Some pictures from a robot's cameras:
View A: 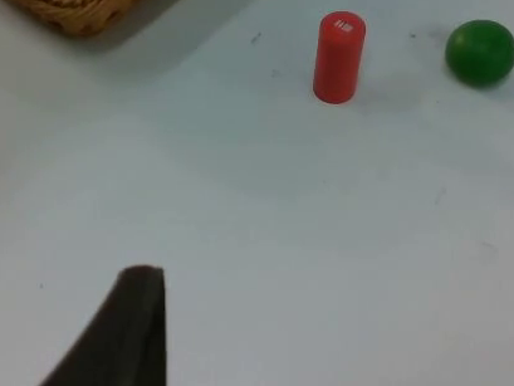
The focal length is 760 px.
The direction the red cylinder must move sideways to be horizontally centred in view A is left.
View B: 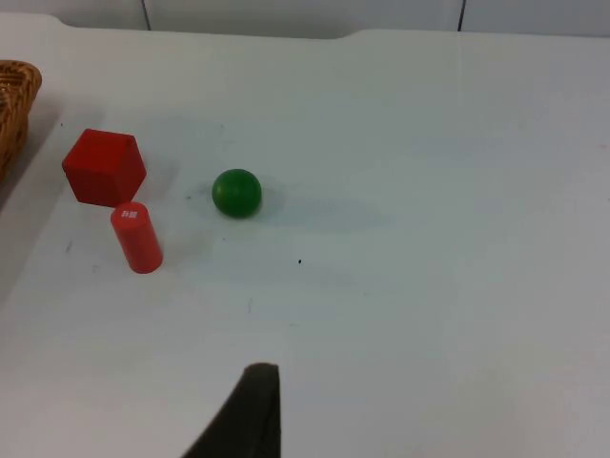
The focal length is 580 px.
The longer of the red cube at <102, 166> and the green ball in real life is the red cube.
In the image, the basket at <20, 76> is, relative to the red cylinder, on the left.
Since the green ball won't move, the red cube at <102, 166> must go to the right in the image to meet it.
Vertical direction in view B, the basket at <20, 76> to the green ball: down.
